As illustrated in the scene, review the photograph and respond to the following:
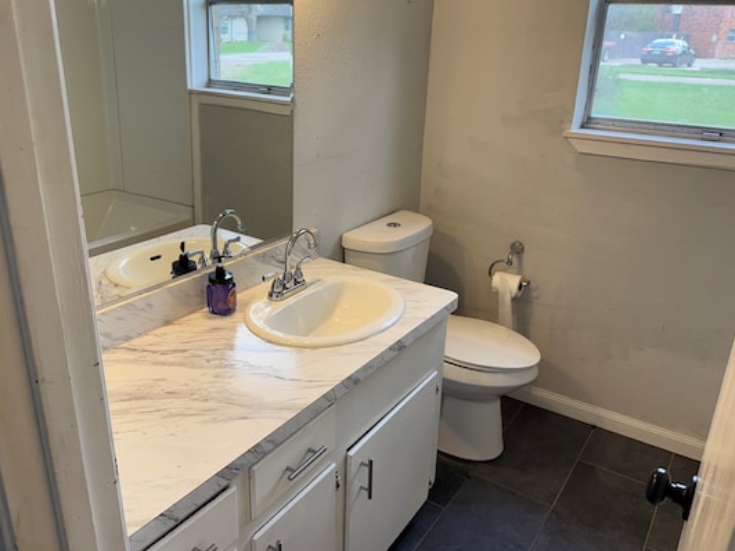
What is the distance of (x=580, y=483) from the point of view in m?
2.33

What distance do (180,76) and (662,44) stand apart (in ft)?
5.35

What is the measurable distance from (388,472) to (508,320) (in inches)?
39.2

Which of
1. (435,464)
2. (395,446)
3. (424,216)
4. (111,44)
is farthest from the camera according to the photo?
(424,216)

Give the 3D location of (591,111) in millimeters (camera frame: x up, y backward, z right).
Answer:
(605, -2398, 825)

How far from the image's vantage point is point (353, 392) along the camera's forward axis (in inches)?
59.5

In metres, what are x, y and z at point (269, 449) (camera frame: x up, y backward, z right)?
(-0.33, -1.23, -0.19)

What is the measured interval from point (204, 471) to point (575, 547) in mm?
1432

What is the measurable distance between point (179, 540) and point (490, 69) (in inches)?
78.8

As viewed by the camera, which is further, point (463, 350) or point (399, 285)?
point (463, 350)

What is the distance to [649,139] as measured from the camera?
2229 mm

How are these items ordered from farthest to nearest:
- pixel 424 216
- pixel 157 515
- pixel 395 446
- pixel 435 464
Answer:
pixel 424 216, pixel 435 464, pixel 395 446, pixel 157 515

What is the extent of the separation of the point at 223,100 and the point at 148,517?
3.63ft

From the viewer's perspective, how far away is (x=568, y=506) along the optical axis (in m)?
2.22

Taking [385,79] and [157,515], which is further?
[385,79]

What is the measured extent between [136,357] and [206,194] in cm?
49

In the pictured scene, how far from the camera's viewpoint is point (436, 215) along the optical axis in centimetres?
276

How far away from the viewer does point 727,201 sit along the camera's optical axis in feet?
7.10

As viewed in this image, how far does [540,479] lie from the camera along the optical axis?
7.69 feet

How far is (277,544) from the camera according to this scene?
1348 mm

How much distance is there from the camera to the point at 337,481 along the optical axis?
5.05ft

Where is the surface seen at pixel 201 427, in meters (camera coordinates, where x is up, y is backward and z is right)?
(-0.29, -1.22, -0.32)

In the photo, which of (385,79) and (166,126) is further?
(385,79)
